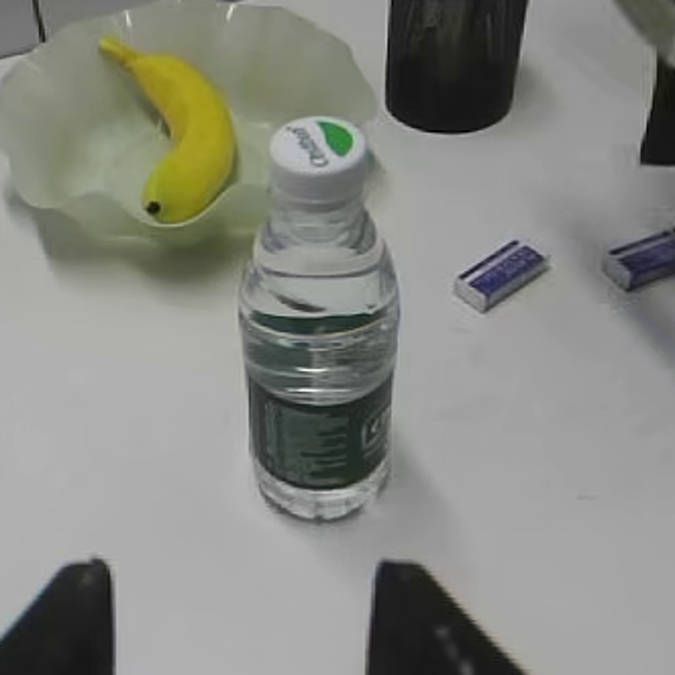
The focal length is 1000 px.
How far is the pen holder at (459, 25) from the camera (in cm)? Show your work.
True span ≈ 7.5 cm
Edge pixels: (388, 18), (522, 25)
Span in pixels = √((522 - 388)² + (25 - 18)²) = 134 px
Distance = focal length × true span / span in pixels = 1000 × 7.5 / 134 = 56.0 cm
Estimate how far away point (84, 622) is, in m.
0.10
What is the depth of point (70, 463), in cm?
45.1
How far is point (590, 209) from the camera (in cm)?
54.4
